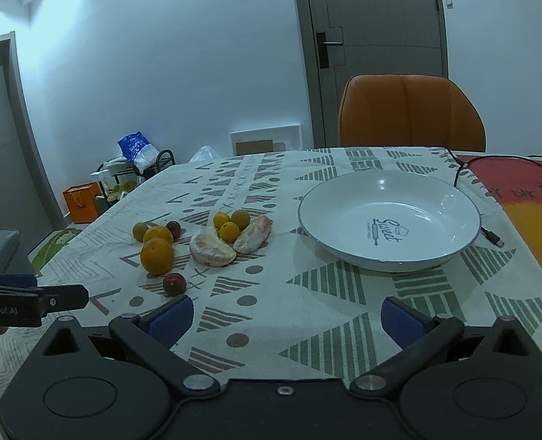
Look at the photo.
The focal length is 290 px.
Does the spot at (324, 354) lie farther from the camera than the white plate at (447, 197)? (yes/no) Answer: no
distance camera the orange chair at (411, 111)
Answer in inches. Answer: 31 inches
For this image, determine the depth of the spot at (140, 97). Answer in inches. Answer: 73 inches
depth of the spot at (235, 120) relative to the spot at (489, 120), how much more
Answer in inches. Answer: 31 inches
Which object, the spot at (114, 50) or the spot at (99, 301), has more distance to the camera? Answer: the spot at (114, 50)
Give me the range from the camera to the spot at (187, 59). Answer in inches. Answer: 66 inches
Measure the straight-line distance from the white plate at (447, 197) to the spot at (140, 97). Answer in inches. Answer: 83 inches
